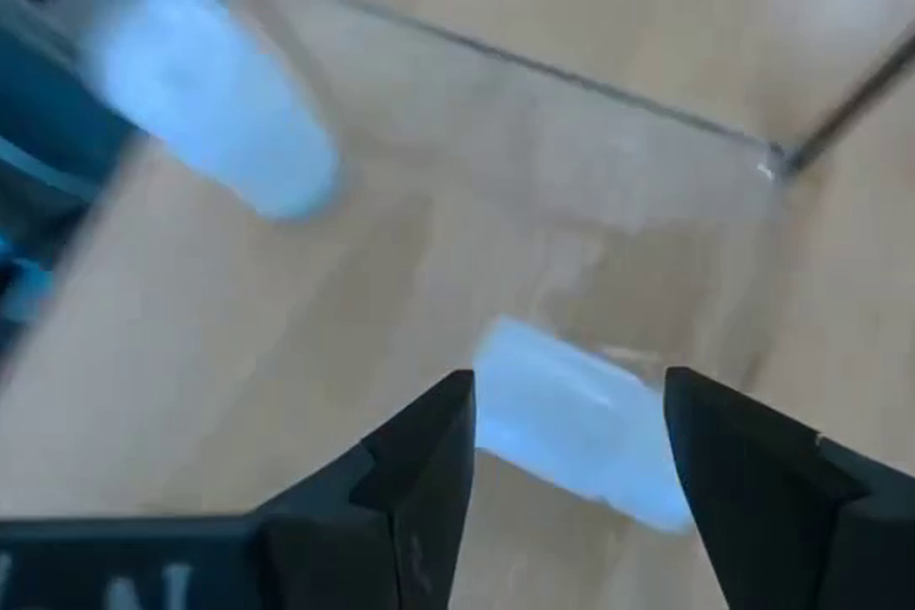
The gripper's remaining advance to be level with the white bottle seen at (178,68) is 3 centimeters.
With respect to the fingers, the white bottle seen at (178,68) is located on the left.
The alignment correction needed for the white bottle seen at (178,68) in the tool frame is 8 centimeters to the left and 6 centimeters up.
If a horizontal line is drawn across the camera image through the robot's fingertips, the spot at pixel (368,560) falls below it.
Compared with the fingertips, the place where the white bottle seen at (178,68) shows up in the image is higher.
